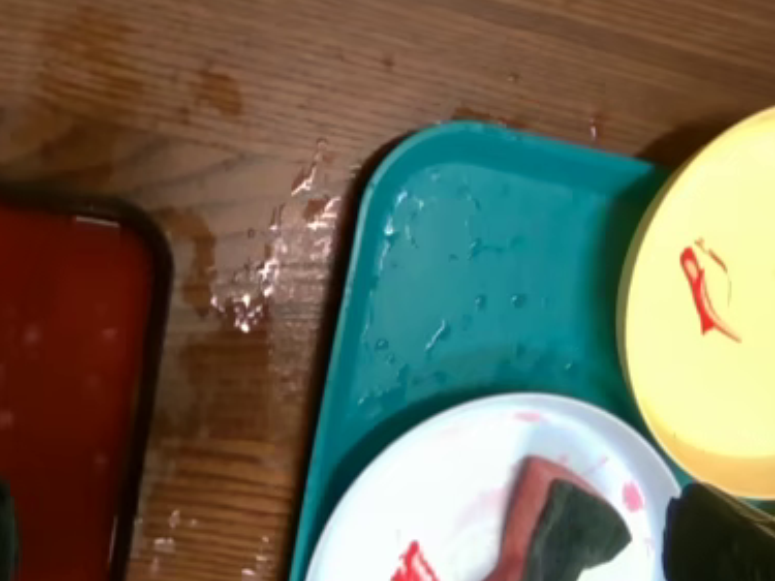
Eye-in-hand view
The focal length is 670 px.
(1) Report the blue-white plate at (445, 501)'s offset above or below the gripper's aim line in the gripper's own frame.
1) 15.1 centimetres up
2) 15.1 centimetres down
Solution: 2
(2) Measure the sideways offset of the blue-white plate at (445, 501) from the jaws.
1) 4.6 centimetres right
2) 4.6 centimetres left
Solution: 1
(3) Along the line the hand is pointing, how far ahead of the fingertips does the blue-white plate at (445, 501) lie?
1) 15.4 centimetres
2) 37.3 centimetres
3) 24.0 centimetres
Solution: 1
